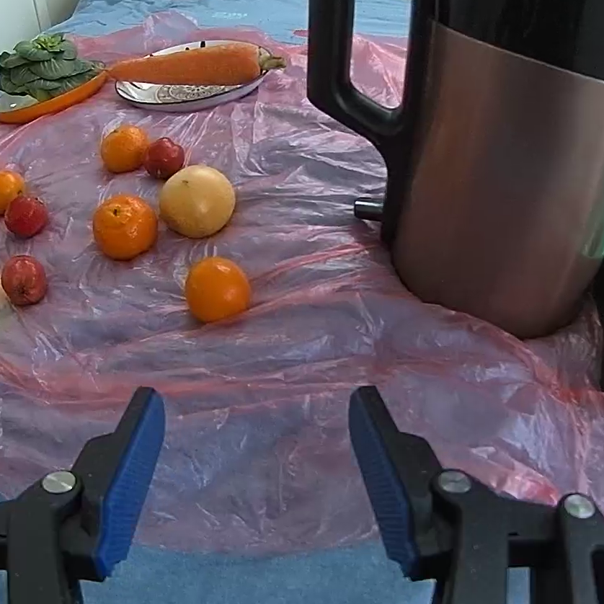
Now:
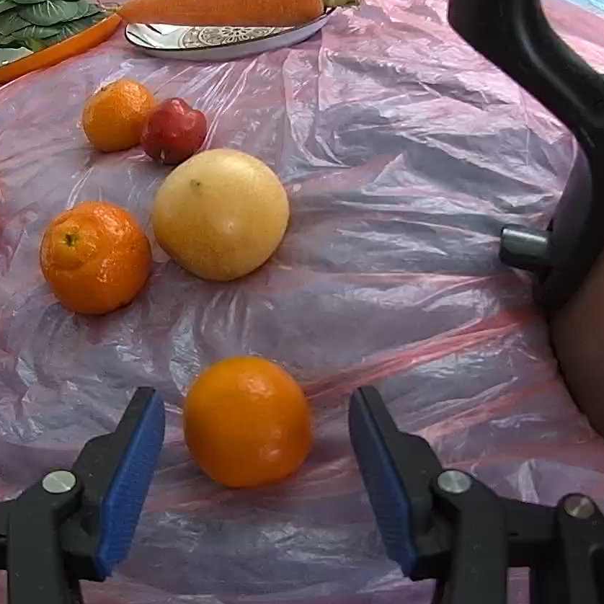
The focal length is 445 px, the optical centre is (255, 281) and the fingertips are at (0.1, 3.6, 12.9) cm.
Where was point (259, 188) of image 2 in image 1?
[220, 186]
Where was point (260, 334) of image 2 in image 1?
[222, 258]
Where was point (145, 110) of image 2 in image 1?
[145, 145]
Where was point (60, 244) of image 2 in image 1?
[110, 214]
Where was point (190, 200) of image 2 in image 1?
[182, 191]
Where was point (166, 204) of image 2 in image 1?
[167, 194]
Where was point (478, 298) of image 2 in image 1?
[341, 235]
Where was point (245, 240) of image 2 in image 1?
[212, 214]
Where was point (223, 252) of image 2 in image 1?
[200, 220]
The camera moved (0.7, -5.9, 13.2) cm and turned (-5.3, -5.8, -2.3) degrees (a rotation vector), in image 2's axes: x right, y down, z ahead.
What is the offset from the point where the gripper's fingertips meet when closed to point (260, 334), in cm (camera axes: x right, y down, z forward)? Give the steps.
In image 1: (222, 258)
Lens distortion: small
Corrected for the turn = (222, 258) rotated by (5.3, 5.8, 2.3) degrees = (269, 216)
Disparity in y = 216 - 334 = -118 px
Pixels from centre = 216 - 281 = -65 px
Depth = (focal length * move down - pixels from centre * move ahead) / disparity = (445 * (-5.9) - (-65) * 13.2) / (-118) = (-2625.5 - (-858)) / (-118) = -1767.5 / (-118) = 15.0 cm
Right of the camera = (x - centre x) * depth / focal length = (260 - 255) * 15.0 / 445 = 0.2 cm
Down from the camera = (y - centre y) * depth / focal length = (334 - 281) * 15.0 / 445 = 1.8 cm
From the fingertips = (right, down, depth) - fingertips = (0.2, 1.8, 15.0) - (0.1, 3.6, 12.9) = (0.1, -1.8, 2.1) cm
Between the fingers? no
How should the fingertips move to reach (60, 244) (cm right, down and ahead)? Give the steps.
In image 1: (110, 214)
Lens distortion: large, but it has little effect on this depth
Corrected for the turn = (110, 214) rotated by (5.3, 5.8, 2.3) degrees = (160, 169)
Disparity in x = 160 - 60 = 100 px
Pixels from centre = 160 - 255 = -95 px
Depth = (focal length * move right - pixels from centre * move ahead) / disparity = (445 * 0.7 - (-95) * 13.2) / 100 = (311.5 - (-1254)) / 100 = 1565.5 / 100 = 15.7 cm
Right of the camera: about -7.3 cm
Down from the camera: about -1.4 cm
From the fingertips = (right, down, depth) - fingertips = (-7.3, -1.4, 15.7) - (0.1, 3.6, 12.9) = (-7.4, -5.0, 2.8) cm
Between the fingers? no
